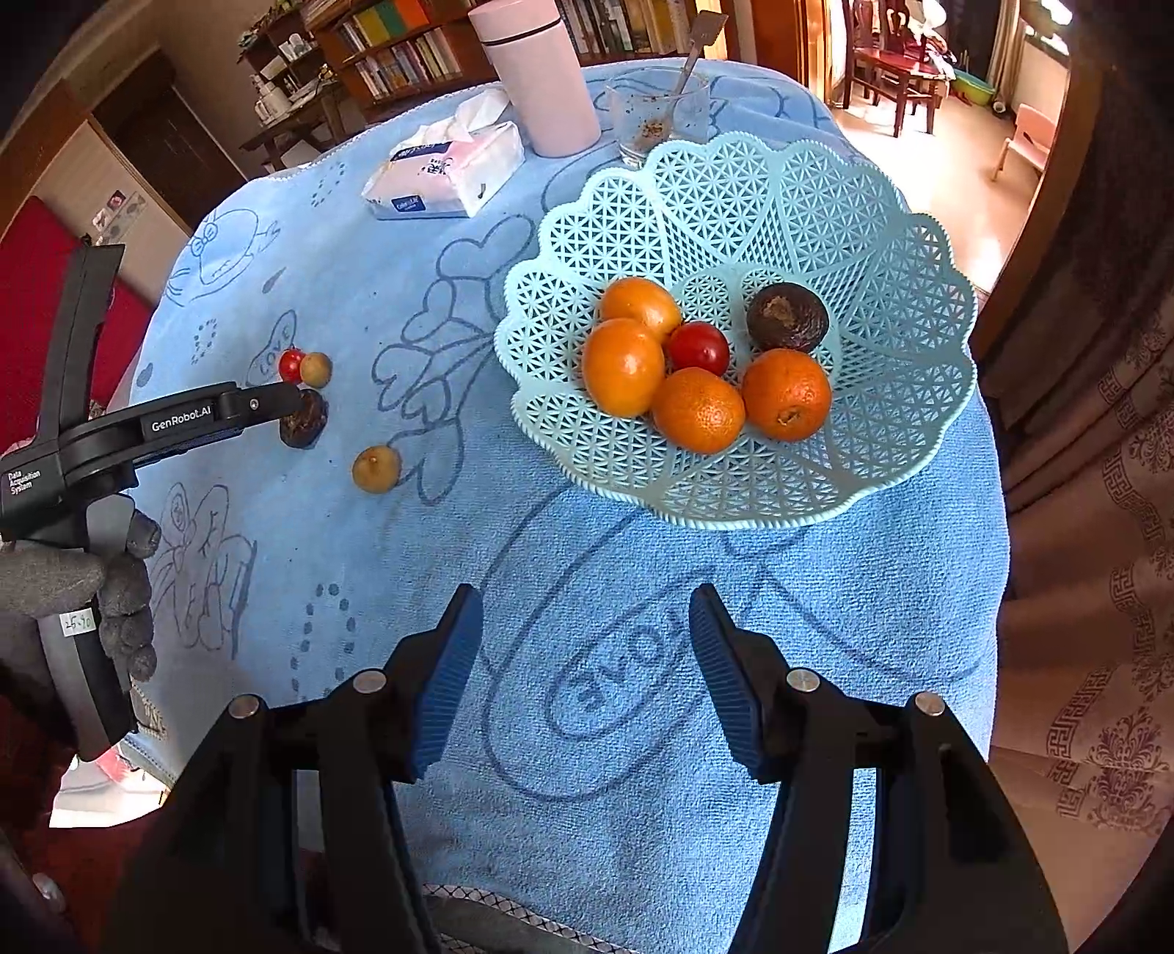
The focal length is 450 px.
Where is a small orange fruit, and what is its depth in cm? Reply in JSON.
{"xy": [698, 409], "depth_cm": 16.8}
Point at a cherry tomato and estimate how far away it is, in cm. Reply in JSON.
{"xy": [695, 346], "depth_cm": 18.6}
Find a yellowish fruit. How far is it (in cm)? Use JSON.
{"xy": [376, 468], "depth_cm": 22.2}
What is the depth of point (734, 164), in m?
0.193
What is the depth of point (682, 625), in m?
0.175
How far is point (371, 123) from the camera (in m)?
1.351
